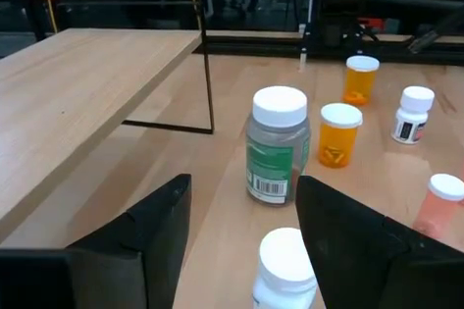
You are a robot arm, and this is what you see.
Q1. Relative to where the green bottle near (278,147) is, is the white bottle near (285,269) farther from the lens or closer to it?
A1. Closer.

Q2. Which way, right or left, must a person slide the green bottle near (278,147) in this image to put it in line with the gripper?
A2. Left.

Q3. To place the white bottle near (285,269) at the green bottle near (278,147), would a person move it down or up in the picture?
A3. Up.

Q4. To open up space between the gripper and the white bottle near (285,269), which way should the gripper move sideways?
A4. Left.

